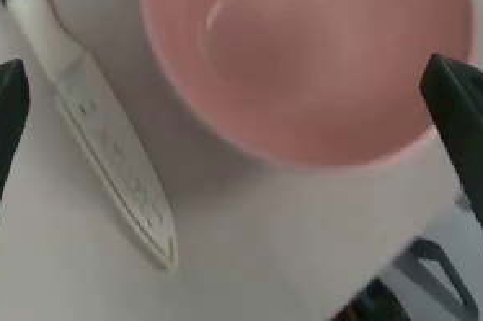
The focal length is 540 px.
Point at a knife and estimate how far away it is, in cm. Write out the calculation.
Pixel: (77, 93)
Endpoints: (54, 96), (100, 70)
Size in pixels = √((100 − 54)² + (96 − 70)²) = 53 px
True size ≈ 2.6 cm
Distance = focal length × true size ÷ size in pixels = 540 × 2.6 ÷ 53 = 26.5 cm
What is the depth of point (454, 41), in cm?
23.3
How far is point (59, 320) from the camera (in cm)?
24.2
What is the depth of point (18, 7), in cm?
26.1
